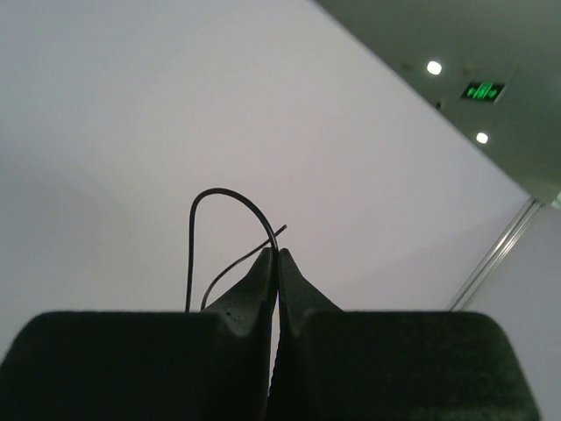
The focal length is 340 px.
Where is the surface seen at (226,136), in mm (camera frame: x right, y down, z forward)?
(-93, -131, 597)

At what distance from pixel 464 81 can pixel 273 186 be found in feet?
8.489

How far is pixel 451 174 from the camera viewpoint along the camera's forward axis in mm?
785

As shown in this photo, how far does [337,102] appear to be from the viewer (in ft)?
2.071

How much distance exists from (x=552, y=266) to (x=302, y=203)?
644mm

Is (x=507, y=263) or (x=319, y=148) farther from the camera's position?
(x=507, y=263)

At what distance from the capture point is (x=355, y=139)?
675 millimetres

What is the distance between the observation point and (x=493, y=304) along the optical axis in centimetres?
89.8

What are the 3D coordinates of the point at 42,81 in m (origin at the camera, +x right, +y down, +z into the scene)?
(-0.344, -0.189, 0.491)

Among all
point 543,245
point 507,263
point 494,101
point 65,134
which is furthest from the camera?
point 494,101

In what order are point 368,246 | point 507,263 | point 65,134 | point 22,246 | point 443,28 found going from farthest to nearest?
point 443,28
point 507,263
point 368,246
point 22,246
point 65,134

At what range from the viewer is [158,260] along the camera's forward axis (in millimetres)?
651

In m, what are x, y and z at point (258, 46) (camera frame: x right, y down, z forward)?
(-0.036, -0.269, 0.554)

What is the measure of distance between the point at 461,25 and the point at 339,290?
2.175 m

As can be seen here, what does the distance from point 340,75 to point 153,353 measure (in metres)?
0.647

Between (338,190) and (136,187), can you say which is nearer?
(136,187)

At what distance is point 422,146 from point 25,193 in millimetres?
743

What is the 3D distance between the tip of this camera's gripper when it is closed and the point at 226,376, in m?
0.108

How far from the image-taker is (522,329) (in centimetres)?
82.2

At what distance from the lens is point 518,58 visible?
2.207m

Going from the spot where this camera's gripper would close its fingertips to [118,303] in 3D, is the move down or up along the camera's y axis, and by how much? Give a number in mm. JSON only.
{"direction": "down", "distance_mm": 161}

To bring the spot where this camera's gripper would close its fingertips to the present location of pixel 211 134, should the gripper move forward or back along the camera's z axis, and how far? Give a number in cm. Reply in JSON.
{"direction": "forward", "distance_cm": 43.8}

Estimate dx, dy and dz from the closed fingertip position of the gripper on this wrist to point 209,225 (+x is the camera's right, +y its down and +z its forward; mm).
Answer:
(-129, 9, 503)

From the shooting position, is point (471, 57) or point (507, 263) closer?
point (507, 263)

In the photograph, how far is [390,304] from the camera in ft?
2.938

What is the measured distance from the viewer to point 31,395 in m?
0.029

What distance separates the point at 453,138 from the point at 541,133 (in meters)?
2.696
